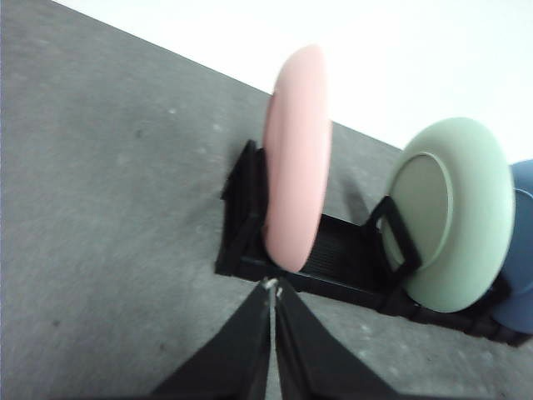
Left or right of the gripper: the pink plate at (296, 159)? Pretty sure it's right.
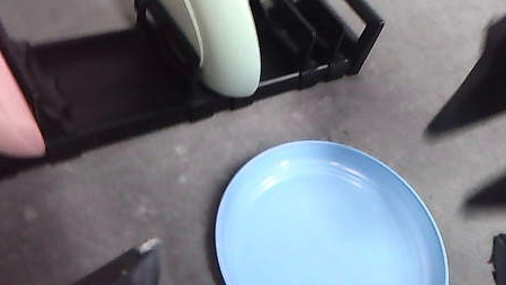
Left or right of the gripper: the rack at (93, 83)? Pretty sure it's left.
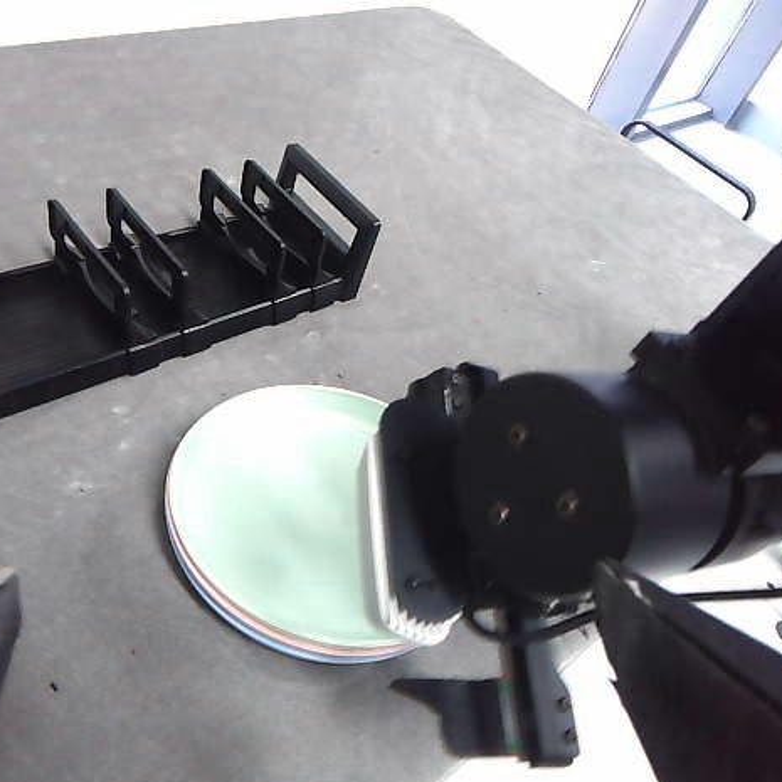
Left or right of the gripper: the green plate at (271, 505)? Pretty sure it's left.
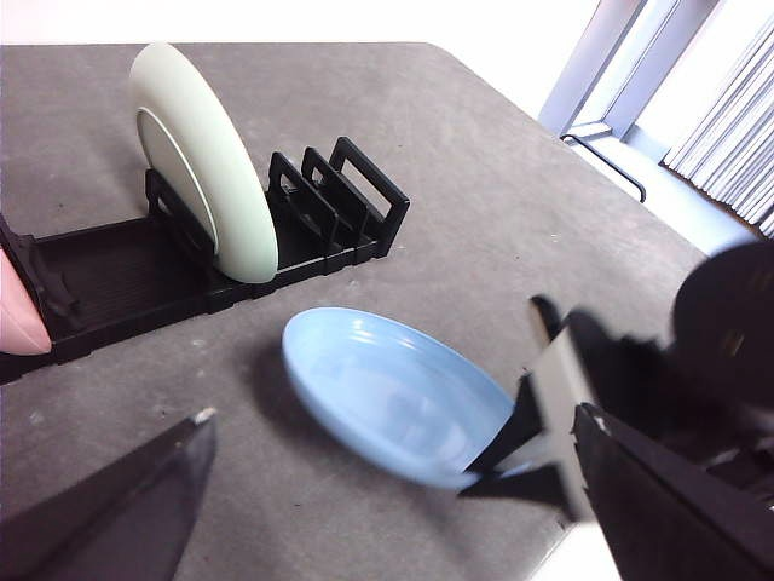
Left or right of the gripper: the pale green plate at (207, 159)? Pretty sure it's left.
